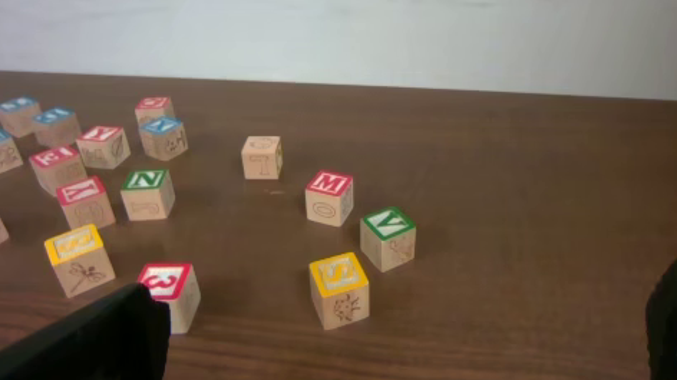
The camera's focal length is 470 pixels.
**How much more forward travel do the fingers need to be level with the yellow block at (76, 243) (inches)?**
around 7.1 in

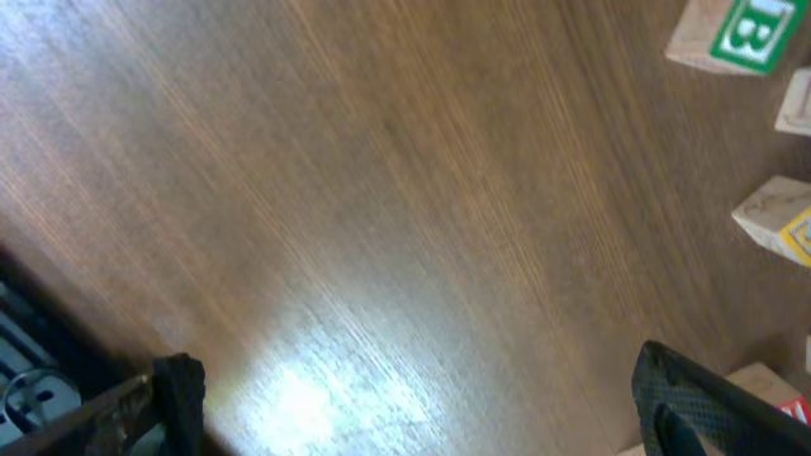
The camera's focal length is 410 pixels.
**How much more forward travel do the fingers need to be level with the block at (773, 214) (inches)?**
around 4.8 in

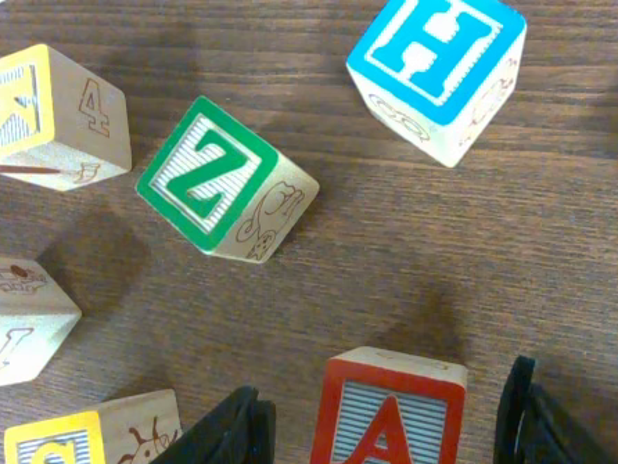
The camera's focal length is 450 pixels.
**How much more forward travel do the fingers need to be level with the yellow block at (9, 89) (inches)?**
around 2.6 in

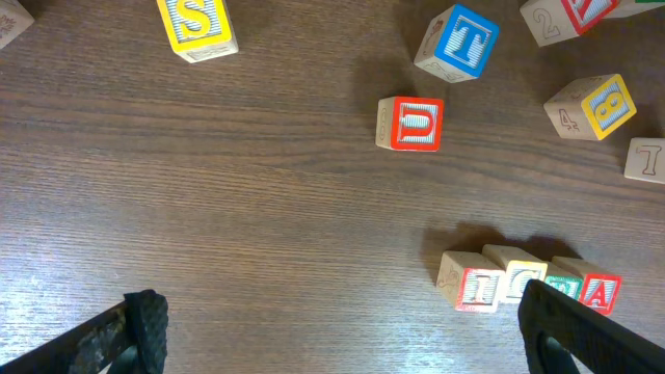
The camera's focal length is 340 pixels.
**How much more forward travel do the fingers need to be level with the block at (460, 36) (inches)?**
around 5.2 in

